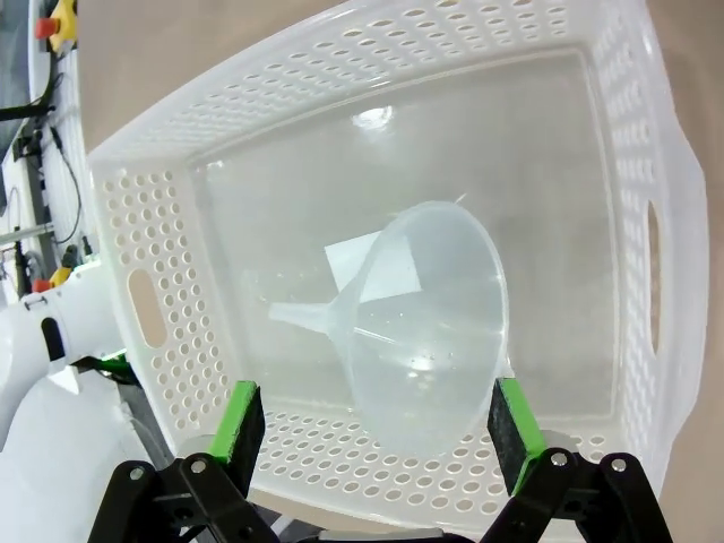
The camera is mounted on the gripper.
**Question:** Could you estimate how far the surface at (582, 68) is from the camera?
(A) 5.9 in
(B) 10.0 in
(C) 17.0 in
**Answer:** (A)

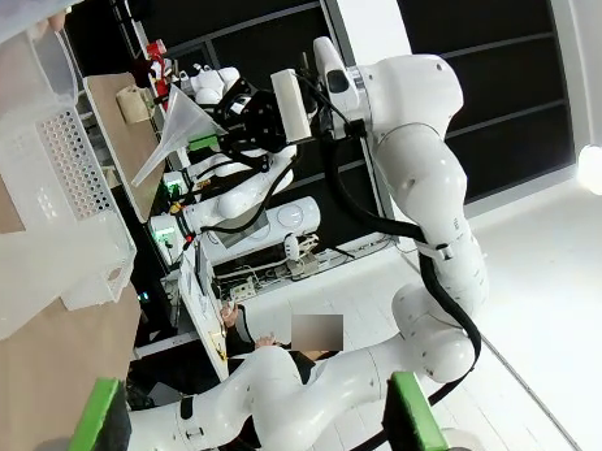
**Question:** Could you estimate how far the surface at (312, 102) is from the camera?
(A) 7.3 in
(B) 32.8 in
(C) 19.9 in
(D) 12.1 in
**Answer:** (C)

